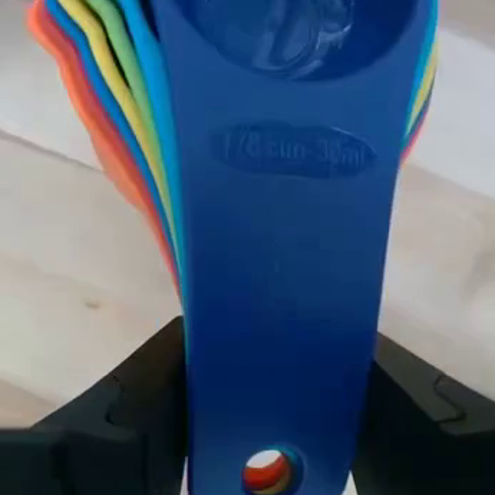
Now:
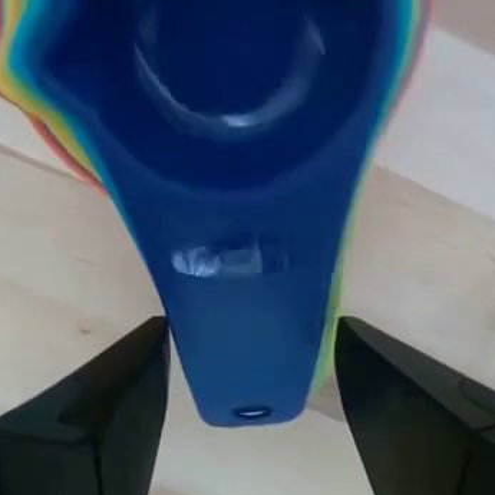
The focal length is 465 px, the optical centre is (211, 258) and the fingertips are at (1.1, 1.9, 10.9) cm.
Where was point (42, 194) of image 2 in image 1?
[55, 182]
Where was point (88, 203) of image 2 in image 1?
[97, 189]
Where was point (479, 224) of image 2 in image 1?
[455, 193]
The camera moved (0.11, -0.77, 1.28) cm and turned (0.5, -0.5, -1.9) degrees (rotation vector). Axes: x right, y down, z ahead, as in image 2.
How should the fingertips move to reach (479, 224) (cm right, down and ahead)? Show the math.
In image 1: (455, 193)
Lens distortion: small
Without the rotation = (455, 193) rotated by (-0.5, 0.5, 1.9) degrees = (462, 205)
Disparity in y = 205 − 224 = -19 px
Pixels from centre = 205 − 258 = -53 px
Depth = (focal length × move down − pixels from centre × move ahead) ÷ disparity = (465 × (-0.77) − (-53) × 1.28) ÷ (-19) = (-358.05 − (-67.84)) ÷ (-19) = -290.21 ÷ (-19) = 15.3 cm
Right of the camera = (x − centre x) × depth ÷ focal length = (479 − 211) × 15.3 ÷ 465 = 8.8 cm
Down from the camera = (y − centre y) × depth ÷ focal length = (224 − 258) × 15.3 ÷ 465 = -1.1 cm
Offset = (right, down, depth) − fingertips = (8.8, -1.1, 15.3) − (1.1, 1.9, 10.9) = (7.7, -3.0, 4.4) cm
Between the fingers? no
